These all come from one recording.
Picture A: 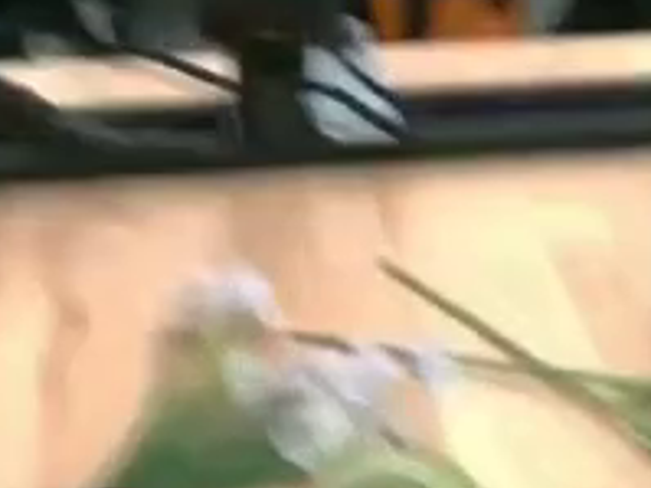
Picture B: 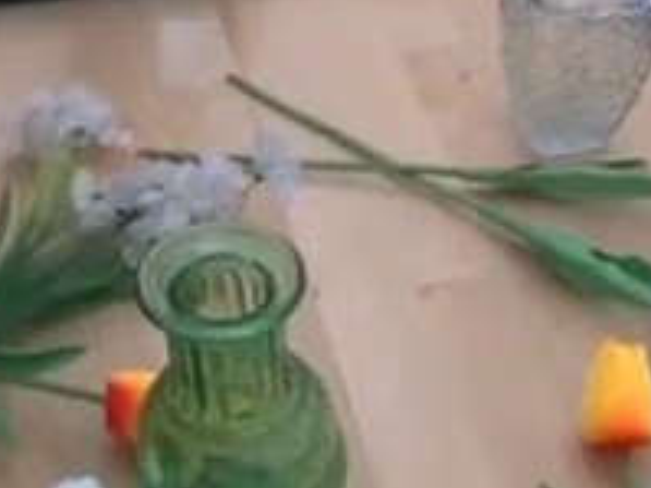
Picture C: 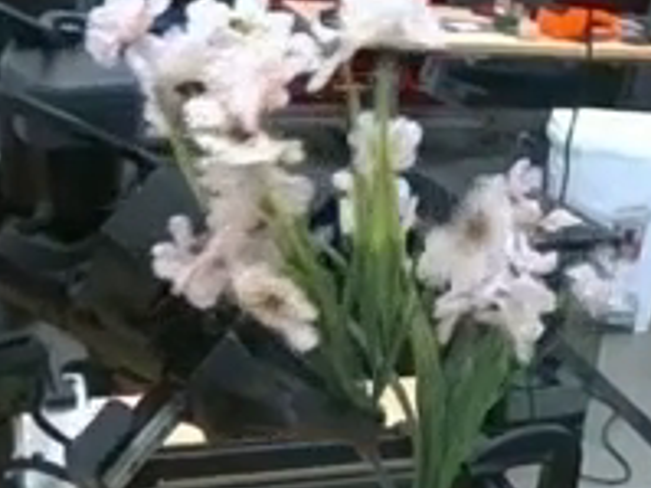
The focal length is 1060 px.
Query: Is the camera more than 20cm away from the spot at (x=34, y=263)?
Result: Yes
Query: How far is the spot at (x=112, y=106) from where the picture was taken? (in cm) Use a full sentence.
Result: From where the picture was taken, the spot at (x=112, y=106) is about 47.4cm away.
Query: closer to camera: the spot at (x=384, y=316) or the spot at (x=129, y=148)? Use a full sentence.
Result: Between the spot at (x=384, y=316) and the spot at (x=129, y=148), the one more in the foreground is the spot at (x=384, y=316).
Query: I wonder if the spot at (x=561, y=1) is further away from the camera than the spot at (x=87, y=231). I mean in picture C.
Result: Yes
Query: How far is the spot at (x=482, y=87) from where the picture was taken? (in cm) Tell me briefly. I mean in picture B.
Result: The depth of the spot at (x=482, y=87) is 61.5cm.
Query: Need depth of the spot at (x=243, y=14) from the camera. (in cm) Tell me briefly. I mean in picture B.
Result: The depth of the spot at (x=243, y=14) is 67.4cm.
